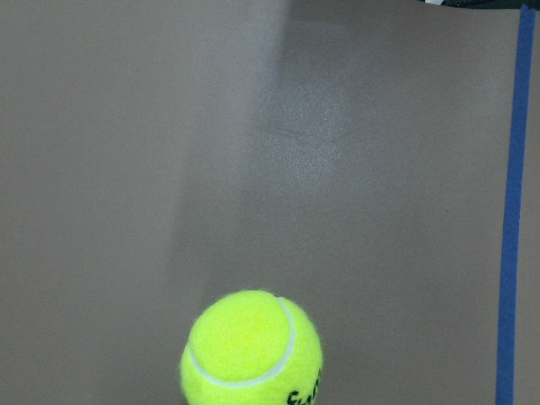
The camera sees pixel (353, 274) at a depth of nine inches.
Pixel (270, 264) is at a depth of ten inches.
Pixel (361, 237) lies at roughly ten inches from the camera.
The distance between the camera and pixel (50, 125) comes out to ten inches.
The camera is separated from pixel (87, 63) by eleven inches.
The distance from the camera to pixel (514, 327) is nine inches.
